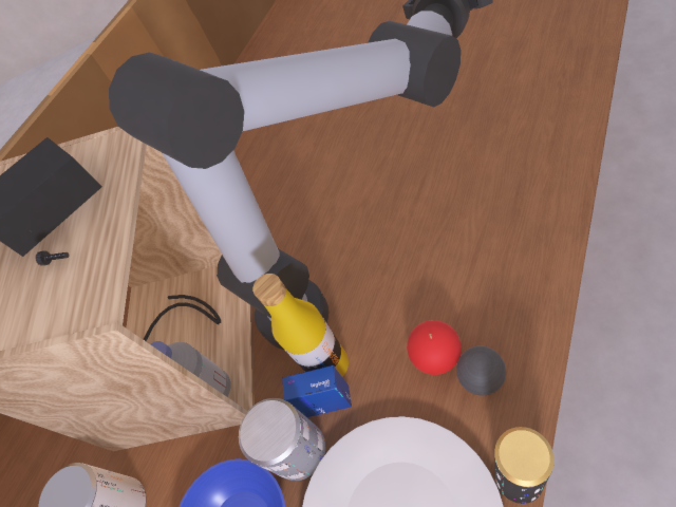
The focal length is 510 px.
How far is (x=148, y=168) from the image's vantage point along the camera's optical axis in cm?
65.9

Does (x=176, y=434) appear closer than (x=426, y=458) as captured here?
No

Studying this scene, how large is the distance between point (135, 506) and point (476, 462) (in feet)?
1.409

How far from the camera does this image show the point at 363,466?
62.7cm

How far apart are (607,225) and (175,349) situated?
3.936 feet

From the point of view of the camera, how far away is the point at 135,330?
2.714ft

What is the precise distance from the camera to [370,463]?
0.627m

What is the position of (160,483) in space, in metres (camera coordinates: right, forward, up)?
(-0.237, 0.691, -0.307)

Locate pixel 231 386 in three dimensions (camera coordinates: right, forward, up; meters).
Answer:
(-0.150, 0.731, -0.188)

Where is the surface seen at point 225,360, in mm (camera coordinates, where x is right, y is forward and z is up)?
(-164, 755, -157)

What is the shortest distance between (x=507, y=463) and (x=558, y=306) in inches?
10.76

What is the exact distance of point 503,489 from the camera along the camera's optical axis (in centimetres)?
54.2

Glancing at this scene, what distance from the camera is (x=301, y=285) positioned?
0.665 meters

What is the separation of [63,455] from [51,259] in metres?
0.392

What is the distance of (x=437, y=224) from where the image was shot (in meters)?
0.794

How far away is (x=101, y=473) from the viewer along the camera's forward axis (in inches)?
24.51

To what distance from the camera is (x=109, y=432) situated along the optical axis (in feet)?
2.184

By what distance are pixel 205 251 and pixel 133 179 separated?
27.7 centimetres

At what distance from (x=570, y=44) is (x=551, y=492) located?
90.5 cm

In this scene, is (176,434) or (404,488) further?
(176,434)
